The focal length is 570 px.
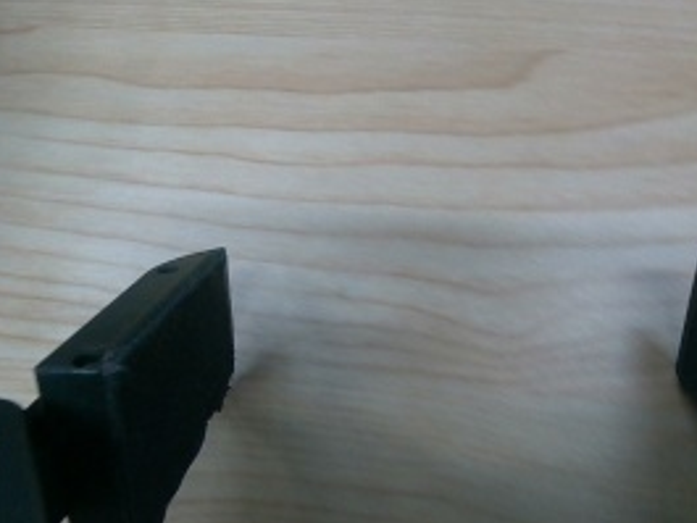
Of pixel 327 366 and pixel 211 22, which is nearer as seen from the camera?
pixel 327 366

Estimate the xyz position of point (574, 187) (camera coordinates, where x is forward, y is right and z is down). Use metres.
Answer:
(0.118, 0.048, -0.016)

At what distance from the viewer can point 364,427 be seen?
0.100 m

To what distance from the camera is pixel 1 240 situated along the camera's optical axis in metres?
0.127

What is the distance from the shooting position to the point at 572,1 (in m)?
0.144

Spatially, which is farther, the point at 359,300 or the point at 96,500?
the point at 359,300

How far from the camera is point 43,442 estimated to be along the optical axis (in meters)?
0.064

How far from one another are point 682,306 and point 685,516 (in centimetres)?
3.8

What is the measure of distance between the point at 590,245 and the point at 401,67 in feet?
0.208

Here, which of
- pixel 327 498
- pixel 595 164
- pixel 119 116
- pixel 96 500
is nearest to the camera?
pixel 96 500

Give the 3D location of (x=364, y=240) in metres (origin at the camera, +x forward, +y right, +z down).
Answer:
(0.118, 0.004, -0.004)

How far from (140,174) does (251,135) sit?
26 mm

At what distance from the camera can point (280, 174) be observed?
0.418 feet

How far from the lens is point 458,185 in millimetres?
121

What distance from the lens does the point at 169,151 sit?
134 millimetres

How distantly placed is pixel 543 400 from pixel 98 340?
72mm

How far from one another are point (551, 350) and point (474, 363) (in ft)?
0.047

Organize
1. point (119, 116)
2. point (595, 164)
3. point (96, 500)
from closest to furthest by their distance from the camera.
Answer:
point (96, 500)
point (595, 164)
point (119, 116)

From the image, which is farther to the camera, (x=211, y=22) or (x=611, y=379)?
(x=211, y=22)

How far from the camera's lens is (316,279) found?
115 millimetres

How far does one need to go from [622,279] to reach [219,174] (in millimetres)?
87

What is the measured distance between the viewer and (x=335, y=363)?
106mm

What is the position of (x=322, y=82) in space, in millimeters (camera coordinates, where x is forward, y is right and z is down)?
(139, -6, -43)
